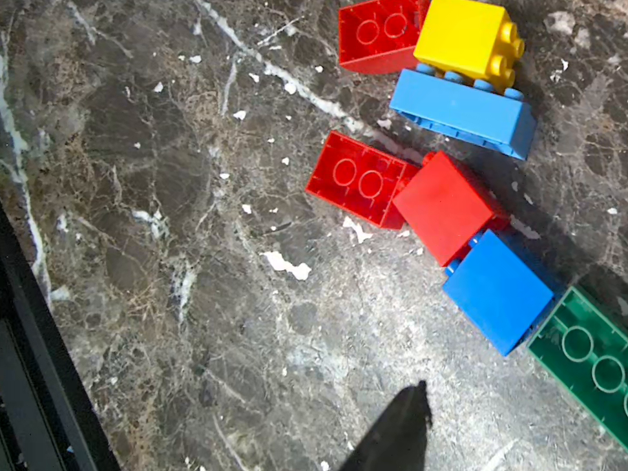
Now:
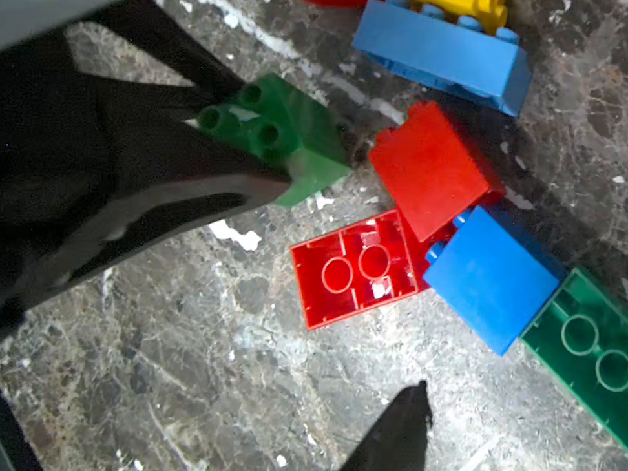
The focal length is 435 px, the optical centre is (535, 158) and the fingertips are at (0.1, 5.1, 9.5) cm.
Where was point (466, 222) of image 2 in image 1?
[477, 243]
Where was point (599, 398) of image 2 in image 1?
[597, 401]
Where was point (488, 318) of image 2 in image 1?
[494, 326]
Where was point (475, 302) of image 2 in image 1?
[484, 313]
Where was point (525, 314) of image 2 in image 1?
[526, 321]
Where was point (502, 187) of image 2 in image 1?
[509, 216]
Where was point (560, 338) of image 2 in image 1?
[560, 347]
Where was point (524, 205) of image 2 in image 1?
[531, 235]
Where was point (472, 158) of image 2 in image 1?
[477, 191]
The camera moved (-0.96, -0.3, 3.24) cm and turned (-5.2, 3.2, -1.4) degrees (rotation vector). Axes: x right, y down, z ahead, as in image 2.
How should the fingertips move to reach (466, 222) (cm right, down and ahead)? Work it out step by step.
In image 1: (477, 243)
Lens distortion: small, but non-square pixels can throw off triangulation
Depth by eye ~ 15.5 cm
Right of the camera ~ -2.5 cm
Down from the camera ~ 2.1 cm
Offset = (right, down, depth) - fingertips = (-2.5, 2.1, 15.5) - (0.1, 5.1, 9.5) = (-2.6, -3.0, 6.0) cm
If I closed now, would that point be between the fingertips? no
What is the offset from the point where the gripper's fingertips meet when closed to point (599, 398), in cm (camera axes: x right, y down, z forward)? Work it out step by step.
In image 1: (597, 401)
Lens distortion: small
Without the rotation = (597, 401) rotated by (5.2, -3.2, 1.4) degrees = (565, 351)
Shift in y = 351 - 398 = -47 px
Pixels from centre = 351 - 158 = 193 px
Depth = (focal length * move down - pixels from centre * move ahead) / shift = (435 * (-0.3) - 193 * 3.24) / (-47) = (-130.5 - 625.32) / (-47) = -755.82 / (-47) = 16.1 cm
Right of the camera ~ 2.4 cm
Down from the camera ~ 8.3 cm
Offset = (right, down, depth) - fingertips = (2.4, 8.3, 16.1) - (0.1, 5.1, 9.5) = (2.3, 3.2, 6.6) cm
If I closed now, would that point be between the fingertips? no
